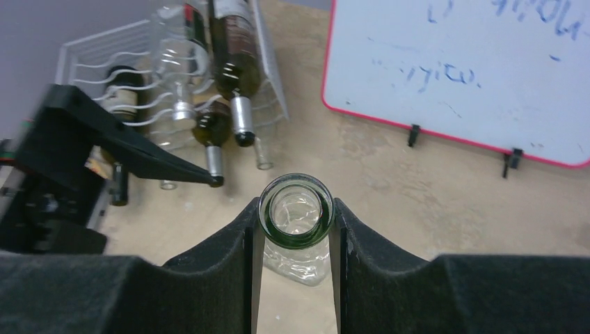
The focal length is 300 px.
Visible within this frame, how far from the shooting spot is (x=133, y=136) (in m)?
0.24

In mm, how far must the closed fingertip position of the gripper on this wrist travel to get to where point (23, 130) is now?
181

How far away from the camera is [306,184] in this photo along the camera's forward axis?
12.5cm

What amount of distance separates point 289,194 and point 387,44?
1.397 ft

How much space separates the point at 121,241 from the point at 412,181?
1.742 feet

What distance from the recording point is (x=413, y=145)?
1.720 ft

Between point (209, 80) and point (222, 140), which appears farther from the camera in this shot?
point (222, 140)

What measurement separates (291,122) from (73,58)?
1.399 feet

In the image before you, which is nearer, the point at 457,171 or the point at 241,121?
the point at 241,121

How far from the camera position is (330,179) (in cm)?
52.8

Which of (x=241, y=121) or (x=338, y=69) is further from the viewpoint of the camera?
(x=338, y=69)

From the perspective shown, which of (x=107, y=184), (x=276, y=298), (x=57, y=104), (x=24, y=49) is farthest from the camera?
(x=24, y=49)

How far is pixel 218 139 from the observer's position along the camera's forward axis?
540 millimetres

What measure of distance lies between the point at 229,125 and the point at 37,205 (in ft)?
1.23

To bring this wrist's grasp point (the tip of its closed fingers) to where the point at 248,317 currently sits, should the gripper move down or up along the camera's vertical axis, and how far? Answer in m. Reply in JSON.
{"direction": "down", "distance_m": 0.031}

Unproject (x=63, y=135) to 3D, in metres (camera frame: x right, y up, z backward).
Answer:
(-0.165, 0.026, -0.208)

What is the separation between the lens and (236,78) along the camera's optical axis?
437mm

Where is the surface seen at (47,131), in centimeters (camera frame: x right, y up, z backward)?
(-16.8, 2.7, -19.8)

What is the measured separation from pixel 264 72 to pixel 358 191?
0.804ft

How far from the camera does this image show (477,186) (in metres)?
0.48

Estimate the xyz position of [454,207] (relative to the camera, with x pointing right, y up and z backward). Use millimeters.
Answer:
(243, -56, -475)

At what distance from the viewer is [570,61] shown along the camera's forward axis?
1.262 feet

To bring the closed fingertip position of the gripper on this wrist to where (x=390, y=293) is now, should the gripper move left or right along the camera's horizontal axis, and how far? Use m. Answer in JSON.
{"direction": "right", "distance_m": 0.017}

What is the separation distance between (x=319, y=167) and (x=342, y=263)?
0.44 meters

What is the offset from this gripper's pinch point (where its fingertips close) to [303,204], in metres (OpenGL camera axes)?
(0.003, 0.001, 0.021)

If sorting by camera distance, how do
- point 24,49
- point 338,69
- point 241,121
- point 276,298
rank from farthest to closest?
point 24,49 → point 338,69 → point 276,298 → point 241,121

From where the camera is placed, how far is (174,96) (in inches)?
18.33
